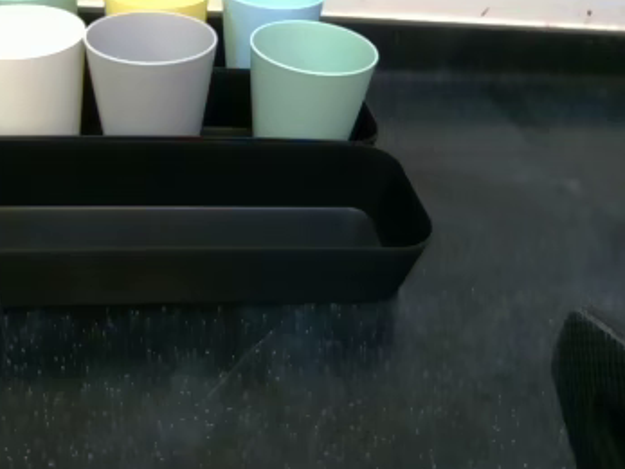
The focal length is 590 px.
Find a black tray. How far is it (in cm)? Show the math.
Location: (74, 219)
Edge pixels: (145, 139), (145, 302)
Apparent size = 302 - 139 = 163 px
Physical size ≈ 8.7 cm
Depth = focal length · physical size / apparent size = 590 · 8.7 / 163 = 31.5 cm
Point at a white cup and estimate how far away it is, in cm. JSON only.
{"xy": [11, 42], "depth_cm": 35.1}
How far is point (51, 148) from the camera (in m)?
0.31
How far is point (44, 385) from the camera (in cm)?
24.2
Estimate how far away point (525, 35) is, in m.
0.51
